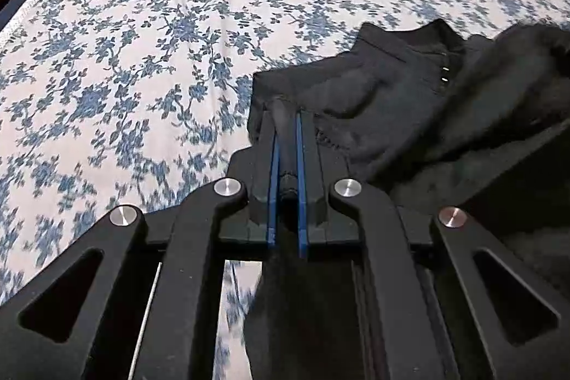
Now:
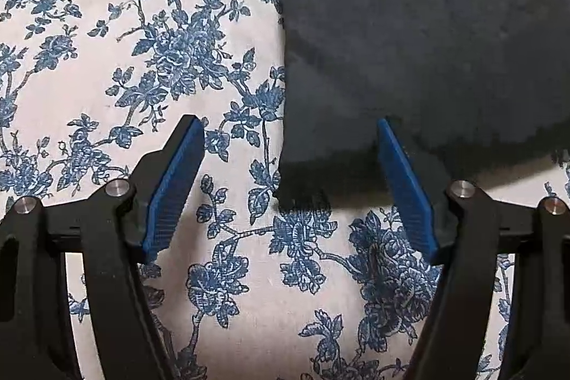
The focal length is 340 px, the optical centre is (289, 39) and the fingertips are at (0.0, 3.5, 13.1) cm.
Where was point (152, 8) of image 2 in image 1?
[148, 189]
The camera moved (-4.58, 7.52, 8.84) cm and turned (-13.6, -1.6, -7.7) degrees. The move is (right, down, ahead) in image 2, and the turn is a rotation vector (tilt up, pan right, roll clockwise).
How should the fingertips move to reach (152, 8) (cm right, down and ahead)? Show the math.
In image 1: (148, 189)
Lens distortion: too large to triangulate
Estimated depth ≈ 21.8 cm
Right of the camera ≈ -9.4 cm
Down from the camera ≈ -2.1 cm
Offset = (right, down, depth) − fingertips = (-9.4, -2.1, 21.8) − (0.0, 3.5, 13.1) = (-9.4, -5.6, 8.7) cm
If I closed now, would that point be between the fingertips? no
